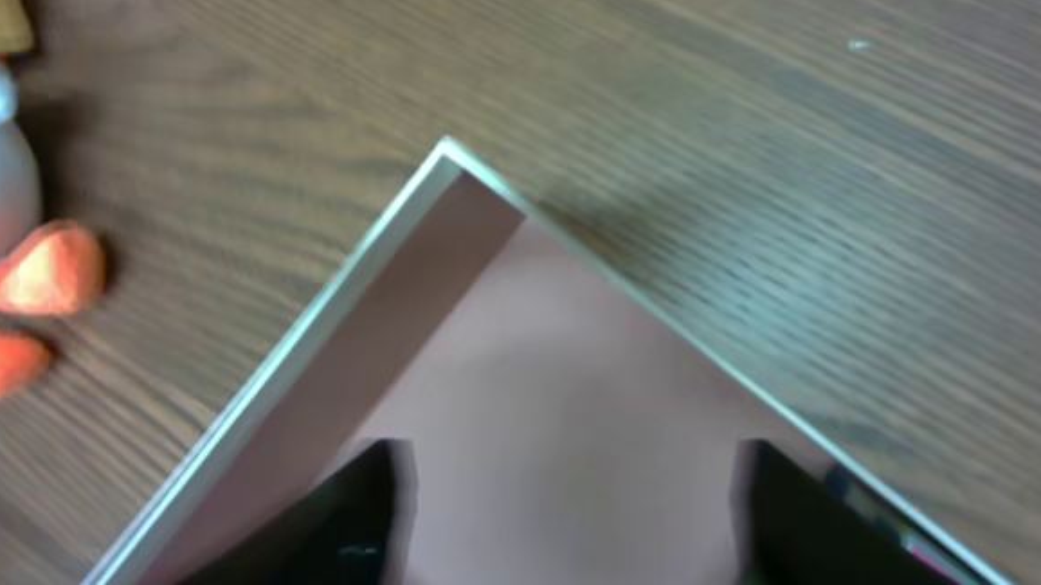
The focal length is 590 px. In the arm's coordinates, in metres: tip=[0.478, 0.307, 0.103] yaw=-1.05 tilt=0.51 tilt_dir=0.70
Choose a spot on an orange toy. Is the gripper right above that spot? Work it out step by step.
Orange toy: at (49, 272)
Spot straight below the gripper: (592, 384)
Gap right in the image ~ -0.188 m
Gap up in the image ~ 0.036 m
Image right, in the arm's axes = (cos(yaw), sin(yaw)) = (cos(-1.05), sin(-1.05)) = (0.498, -0.867)
Image up, in the arm's axes = (-sin(yaw), cos(yaw)) = (0.867, 0.498)
Move = gap right * image right + gap up * image up = -0.188 * (0.498, -0.867) + 0.036 * (0.867, 0.498) = (-0.062, 0.181) m
New position = tip + move = (0.478, 0.307) + (-0.062, 0.181) = (0.416, 0.488) m
Length of the move = sqrt((-0.062)**2 + 0.181**2) = 0.191 m
Lined up (within 0.02 m)? 0.191 >= 0.02, so no
